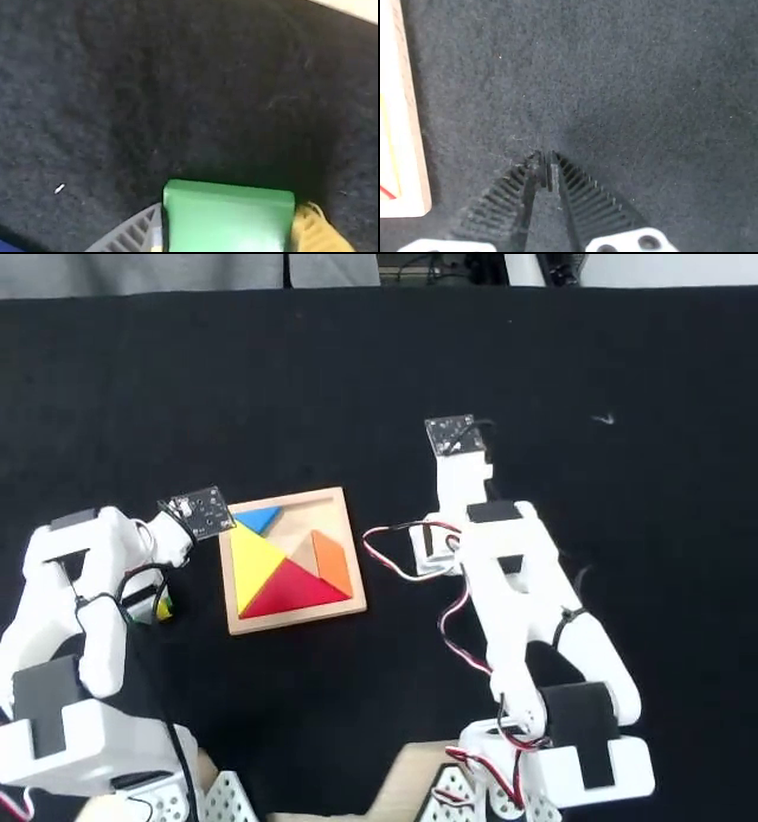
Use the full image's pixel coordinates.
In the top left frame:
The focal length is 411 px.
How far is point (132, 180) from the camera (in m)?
0.133
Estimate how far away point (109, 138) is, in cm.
12.6
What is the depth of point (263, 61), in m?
0.107
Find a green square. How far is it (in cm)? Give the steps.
Pixel: (227, 250)
Opposite edges: (168, 237), (285, 251)
Span in the image = √((285 - 168)² + (251 - 237)²) = 118 px
Real span ≈ 3.6 cm
Depth = focal length × real span / span in the image = 411 × 3.6 / 118 = 12.5 cm
